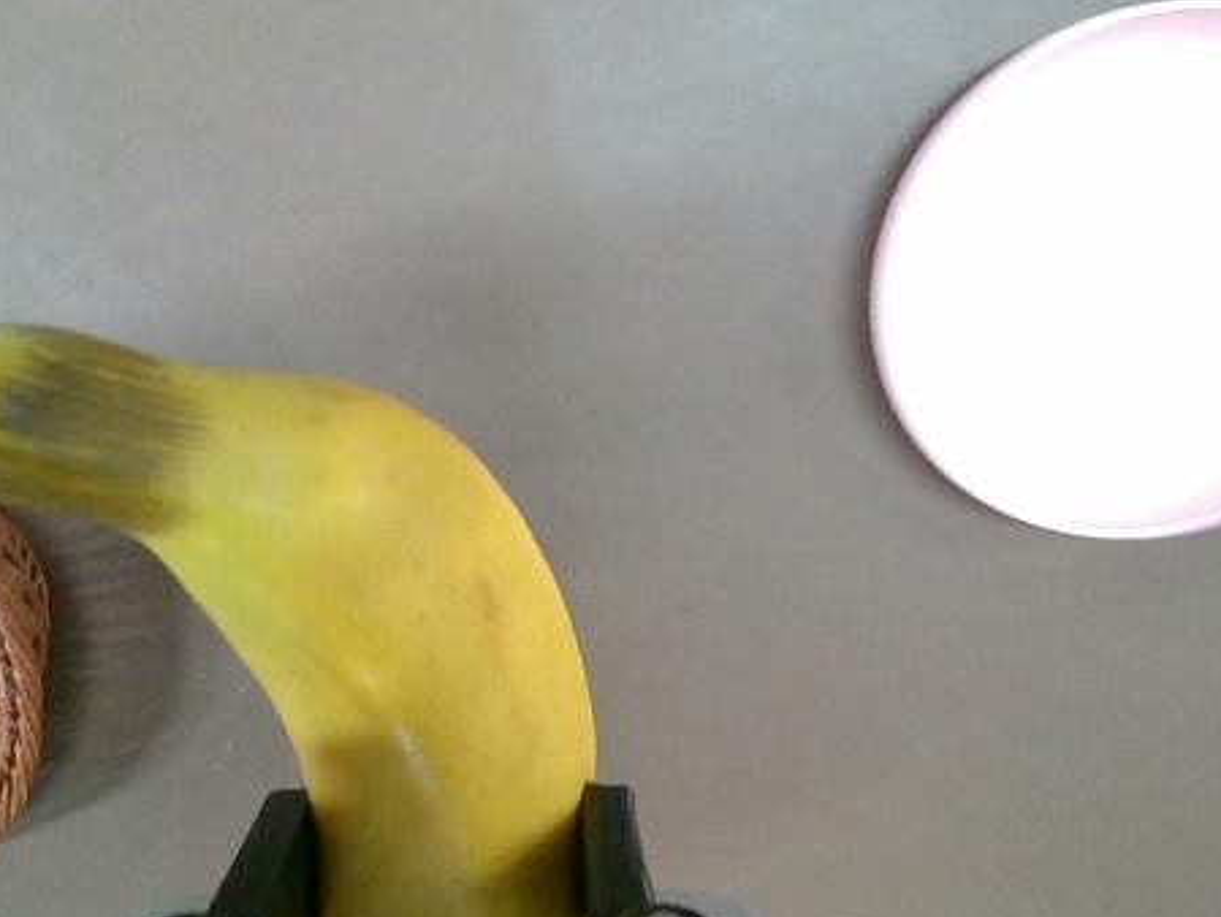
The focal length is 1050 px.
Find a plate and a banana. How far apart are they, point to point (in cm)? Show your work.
Plate: at (1127, 261), depth: about 39.4 cm
Banana: at (337, 533), depth: about 12.9 cm
Gap across the image: about 26.6 cm
Depth gap = 39.4 - 12.9 = 26.5 cm
Straight-line distance = sqrt(gap across the image^2 + depth gap^2) = sqrt(26.6^2 + 26.5^2) = 37.5 cm
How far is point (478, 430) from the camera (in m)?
0.45
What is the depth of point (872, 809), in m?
0.48
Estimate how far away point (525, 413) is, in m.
0.45
